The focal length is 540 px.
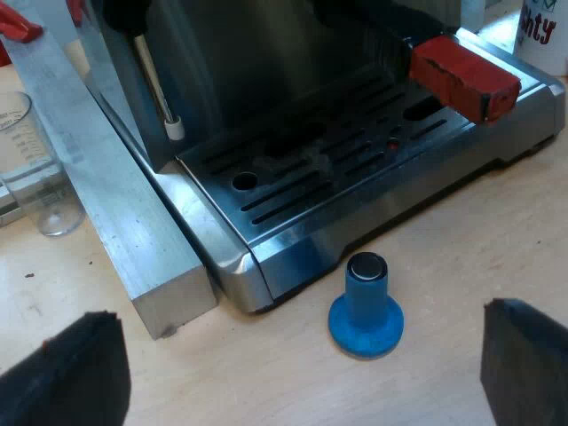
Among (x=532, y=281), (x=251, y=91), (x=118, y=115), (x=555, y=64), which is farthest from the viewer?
(x=555, y=64)

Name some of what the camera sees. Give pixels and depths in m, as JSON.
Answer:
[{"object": "square aluminium bar", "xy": [115, 213], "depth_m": 0.397}, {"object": "brushed-steel espresso machine", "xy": [222, 53], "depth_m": 0.390}, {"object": "pale wooden table", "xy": [444, 257], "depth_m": 0.404}]

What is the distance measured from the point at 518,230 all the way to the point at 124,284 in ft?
0.956

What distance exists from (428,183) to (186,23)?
0.205 metres

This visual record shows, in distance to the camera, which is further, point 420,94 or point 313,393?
point 420,94

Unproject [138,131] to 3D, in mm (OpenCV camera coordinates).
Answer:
(-121, -75, 429)

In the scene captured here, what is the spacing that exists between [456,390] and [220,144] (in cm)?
24.8

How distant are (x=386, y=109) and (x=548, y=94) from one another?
5.07 inches

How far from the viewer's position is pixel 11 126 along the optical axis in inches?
14.71

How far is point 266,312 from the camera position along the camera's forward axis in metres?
0.387

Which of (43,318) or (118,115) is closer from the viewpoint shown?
(43,318)

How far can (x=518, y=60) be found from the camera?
469mm

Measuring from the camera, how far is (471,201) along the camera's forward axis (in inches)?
17.26

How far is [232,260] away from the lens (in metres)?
0.354

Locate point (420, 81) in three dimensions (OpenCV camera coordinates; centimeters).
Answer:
(5.8, -6.6, 24.5)

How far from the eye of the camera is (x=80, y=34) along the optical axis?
44.3 centimetres

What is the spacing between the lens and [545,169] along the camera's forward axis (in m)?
0.453

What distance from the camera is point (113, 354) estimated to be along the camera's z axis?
11.2 cm
